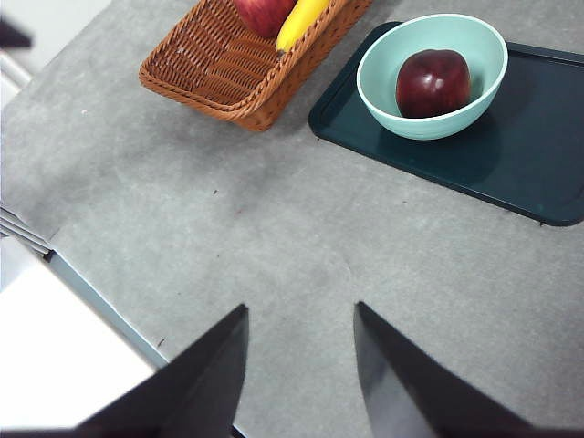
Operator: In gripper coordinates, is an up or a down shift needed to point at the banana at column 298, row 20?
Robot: The gripper should go up.
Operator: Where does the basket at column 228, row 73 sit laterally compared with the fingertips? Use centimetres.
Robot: Estimate: 8.7 centimetres left.
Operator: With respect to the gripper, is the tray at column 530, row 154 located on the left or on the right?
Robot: That's right.
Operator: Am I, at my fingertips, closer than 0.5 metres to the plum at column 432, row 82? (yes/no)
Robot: yes
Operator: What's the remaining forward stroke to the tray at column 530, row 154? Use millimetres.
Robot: 226 millimetres more.
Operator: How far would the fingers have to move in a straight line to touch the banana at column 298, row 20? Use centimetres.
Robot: Distance is 39.6 centimetres.
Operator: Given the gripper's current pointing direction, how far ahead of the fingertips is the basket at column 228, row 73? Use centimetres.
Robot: About 43.4 centimetres, forward only.
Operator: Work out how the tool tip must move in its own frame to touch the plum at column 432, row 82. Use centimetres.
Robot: Shift 10.7 centimetres right, 5.3 centimetres up and 24.6 centimetres forward.
